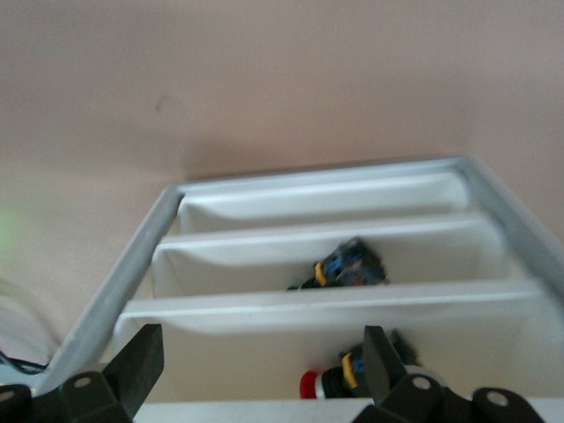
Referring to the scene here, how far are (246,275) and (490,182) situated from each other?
0.677ft

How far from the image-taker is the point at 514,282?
19.3 centimetres

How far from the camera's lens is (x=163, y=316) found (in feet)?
0.68

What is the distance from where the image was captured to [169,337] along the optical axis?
221 millimetres

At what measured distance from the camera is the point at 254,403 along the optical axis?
0.15 m

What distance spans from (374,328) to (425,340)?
9.2cm

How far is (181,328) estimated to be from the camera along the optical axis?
0.704 feet

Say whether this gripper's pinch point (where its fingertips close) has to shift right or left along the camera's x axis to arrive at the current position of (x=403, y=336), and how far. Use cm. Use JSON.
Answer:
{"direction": "right", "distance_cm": 8.5}

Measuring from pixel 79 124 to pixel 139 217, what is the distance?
11.0 cm

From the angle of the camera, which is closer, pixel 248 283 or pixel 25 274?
pixel 248 283

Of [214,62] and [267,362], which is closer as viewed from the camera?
[267,362]

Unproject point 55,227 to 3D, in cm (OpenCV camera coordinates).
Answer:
(-26.7, 1.5, 39.5)

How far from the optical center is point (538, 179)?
312 mm

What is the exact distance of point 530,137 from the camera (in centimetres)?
29.0

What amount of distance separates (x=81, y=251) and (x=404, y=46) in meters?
0.41

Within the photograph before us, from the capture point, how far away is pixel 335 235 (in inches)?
9.94

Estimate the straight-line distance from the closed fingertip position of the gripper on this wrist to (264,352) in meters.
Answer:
0.07

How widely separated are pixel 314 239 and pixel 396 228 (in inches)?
2.35

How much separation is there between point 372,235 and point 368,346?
0.12m

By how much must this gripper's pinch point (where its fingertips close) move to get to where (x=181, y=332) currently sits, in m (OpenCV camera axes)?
(-0.056, 0.013, 0.054)

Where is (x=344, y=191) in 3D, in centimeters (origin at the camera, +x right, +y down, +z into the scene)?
(5.3, -2.1, 30.8)

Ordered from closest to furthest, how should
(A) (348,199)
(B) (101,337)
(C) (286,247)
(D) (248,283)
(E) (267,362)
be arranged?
(B) (101,337) < (E) (267,362) < (C) (286,247) < (D) (248,283) < (A) (348,199)

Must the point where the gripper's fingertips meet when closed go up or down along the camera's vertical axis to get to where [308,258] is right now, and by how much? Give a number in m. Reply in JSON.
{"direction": "up", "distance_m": 0.028}

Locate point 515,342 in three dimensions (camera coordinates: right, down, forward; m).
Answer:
(0.142, 0.078, 0.209)

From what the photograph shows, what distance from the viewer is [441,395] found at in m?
0.10

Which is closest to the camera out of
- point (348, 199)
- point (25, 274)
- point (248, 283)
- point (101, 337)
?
point (101, 337)

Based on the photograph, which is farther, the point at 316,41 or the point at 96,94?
the point at 96,94
